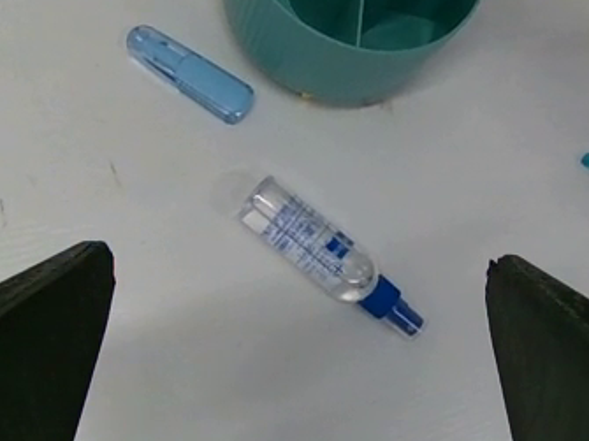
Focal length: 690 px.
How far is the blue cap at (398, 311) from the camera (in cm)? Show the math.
Physical size: about 3.9 cm
Endpoints: (372, 291), (421, 329)
Size in pixels = sqrt((421 - 372)^2 + (329 - 291)^2) = 62 px
Distance = focal length * physical size / size in pixels = 690 * 3.9 / 62 = 43.4 cm
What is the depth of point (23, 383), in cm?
10.8
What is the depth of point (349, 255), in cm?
42.1
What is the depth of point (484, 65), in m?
0.50
